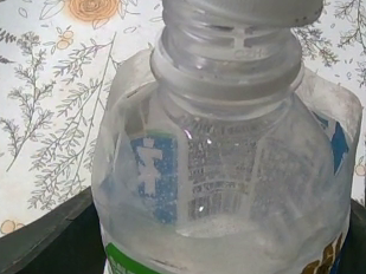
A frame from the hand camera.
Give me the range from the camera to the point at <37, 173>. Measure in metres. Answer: I'd estimate 0.328 metres.
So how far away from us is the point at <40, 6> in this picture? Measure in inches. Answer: Maybe 15.7 inches.
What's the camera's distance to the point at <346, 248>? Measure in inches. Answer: I'd estimate 4.6 inches.
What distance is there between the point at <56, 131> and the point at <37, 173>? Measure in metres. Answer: I get 0.033 metres.
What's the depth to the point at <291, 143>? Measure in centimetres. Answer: That's 10.5 centimetres.
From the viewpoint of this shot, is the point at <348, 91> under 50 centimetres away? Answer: yes
